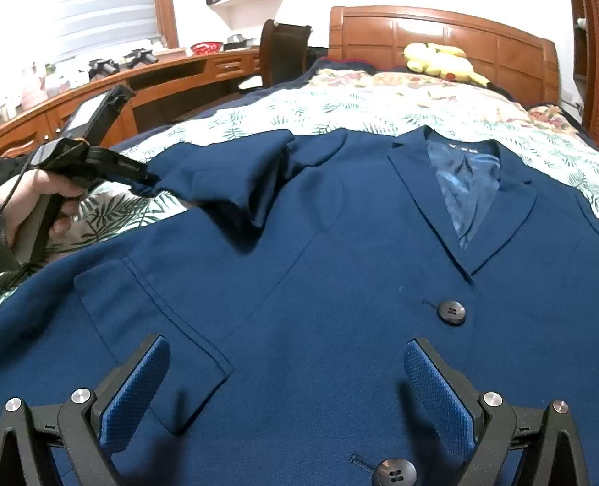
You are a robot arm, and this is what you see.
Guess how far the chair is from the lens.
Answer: Roughly 113.4cm.
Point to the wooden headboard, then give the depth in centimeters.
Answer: column 437, row 40, 115.9cm
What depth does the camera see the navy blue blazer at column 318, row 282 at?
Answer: Roughly 17.7cm.
